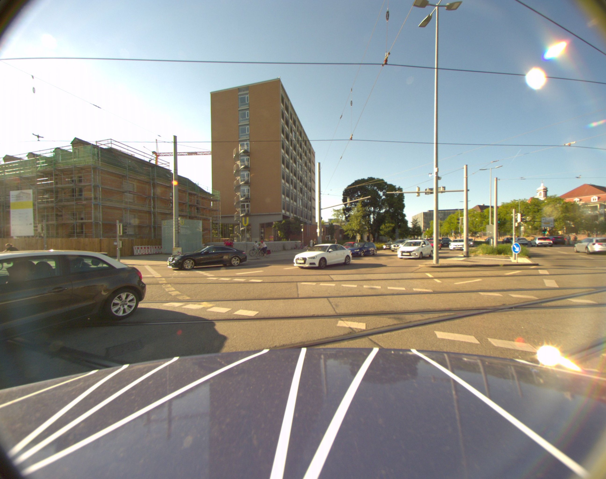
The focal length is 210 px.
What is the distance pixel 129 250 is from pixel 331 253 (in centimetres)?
2400

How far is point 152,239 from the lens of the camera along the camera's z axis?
26494 millimetres

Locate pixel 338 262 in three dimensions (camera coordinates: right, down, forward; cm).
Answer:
(206, 126, 1289)

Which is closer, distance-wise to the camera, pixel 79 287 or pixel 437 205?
pixel 79 287

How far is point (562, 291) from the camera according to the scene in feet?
22.1

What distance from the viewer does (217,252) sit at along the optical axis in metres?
14.7

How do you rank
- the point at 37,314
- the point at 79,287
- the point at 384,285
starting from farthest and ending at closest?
1. the point at 384,285
2. the point at 79,287
3. the point at 37,314

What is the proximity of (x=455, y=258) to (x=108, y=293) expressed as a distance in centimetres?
2181

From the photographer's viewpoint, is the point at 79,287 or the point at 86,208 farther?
the point at 86,208

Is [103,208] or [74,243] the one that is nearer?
[74,243]

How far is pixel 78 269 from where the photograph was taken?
3.76m

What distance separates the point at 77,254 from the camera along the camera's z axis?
2098 centimetres

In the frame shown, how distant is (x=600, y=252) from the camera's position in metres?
16.8

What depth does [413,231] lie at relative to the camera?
5677 centimetres

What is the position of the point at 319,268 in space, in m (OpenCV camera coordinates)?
(0.95, 1.66, 13.30)

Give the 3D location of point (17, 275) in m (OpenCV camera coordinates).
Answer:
(-4.35, 0.51, 3.24)

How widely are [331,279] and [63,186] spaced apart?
32.5m

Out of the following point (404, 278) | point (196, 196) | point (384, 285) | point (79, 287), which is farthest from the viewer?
point (196, 196)

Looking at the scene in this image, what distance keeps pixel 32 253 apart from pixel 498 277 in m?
35.9

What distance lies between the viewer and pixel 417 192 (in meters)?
19.1

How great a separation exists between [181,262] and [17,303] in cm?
953

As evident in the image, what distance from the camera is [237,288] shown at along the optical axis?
24.2ft

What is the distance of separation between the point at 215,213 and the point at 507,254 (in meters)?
52.5
